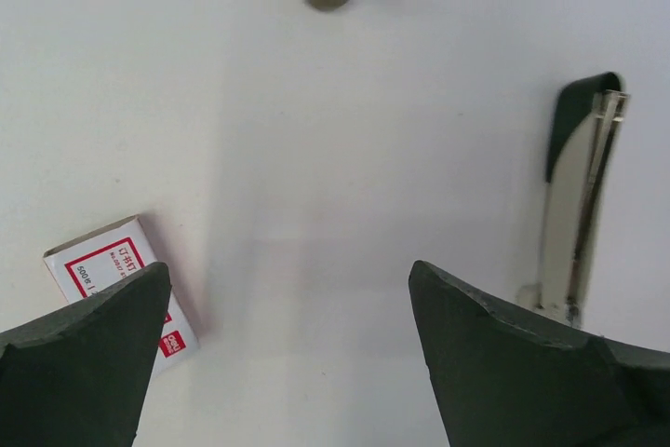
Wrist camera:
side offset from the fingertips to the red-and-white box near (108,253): Left 8 cm.
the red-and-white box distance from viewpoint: 17 cm.
